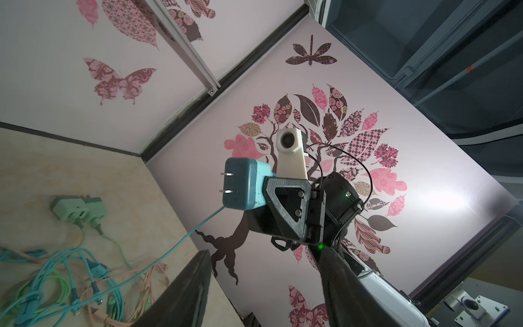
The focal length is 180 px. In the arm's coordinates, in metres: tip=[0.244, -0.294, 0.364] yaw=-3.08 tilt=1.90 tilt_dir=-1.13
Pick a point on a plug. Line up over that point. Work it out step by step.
Plug: pixel (246, 173)
Where the gripper would land: below the picture
Offset right in the picture ≈ -0.038 m
Offset up in the picture ≈ 0.052 m
Picture right, in the arm's axes = (cos(yaw), sin(yaw)) = (cos(-3.08), sin(-3.08)) = (-0.998, -0.062)
Picture up, in the arm's axes = (-sin(yaw), cos(yaw)) = (0.062, -0.998)
Move = offset right × picture right + offset up × picture up = -0.038 × (-0.998, -0.062) + 0.052 × (0.062, -0.998) = (0.041, -0.050) m
Target = tip + move = (0.244, -0.294) + (0.041, -0.050) = (0.285, -0.344) m
Length of the move = √(0.041² + (-0.050)²) = 0.065 m
Lined up before moving (within 0.02 m)? 0.065 ≥ 0.02, so no
